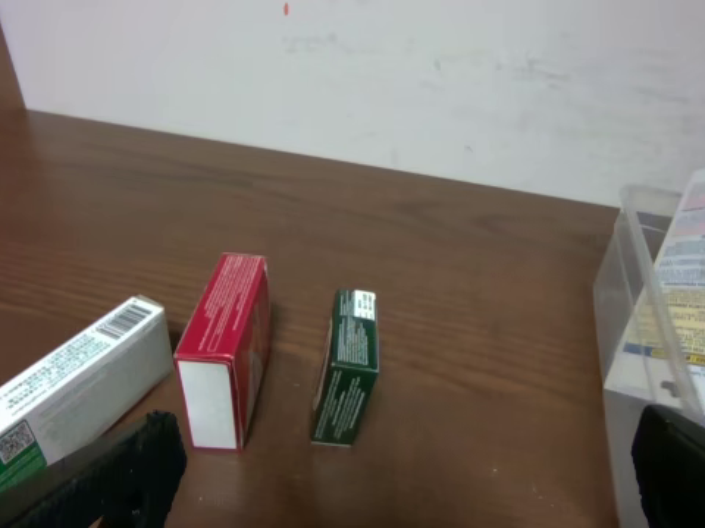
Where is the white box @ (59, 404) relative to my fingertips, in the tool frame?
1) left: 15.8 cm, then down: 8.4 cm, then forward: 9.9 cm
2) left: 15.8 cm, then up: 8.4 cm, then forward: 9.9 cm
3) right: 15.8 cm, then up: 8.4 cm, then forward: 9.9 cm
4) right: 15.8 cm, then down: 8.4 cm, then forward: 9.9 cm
1
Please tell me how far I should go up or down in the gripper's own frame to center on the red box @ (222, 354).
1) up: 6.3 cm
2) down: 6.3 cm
2
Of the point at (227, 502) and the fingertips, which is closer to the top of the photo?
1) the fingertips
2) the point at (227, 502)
1
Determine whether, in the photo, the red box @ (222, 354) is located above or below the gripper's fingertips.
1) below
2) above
2
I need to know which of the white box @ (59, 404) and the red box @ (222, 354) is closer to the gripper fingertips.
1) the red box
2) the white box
1
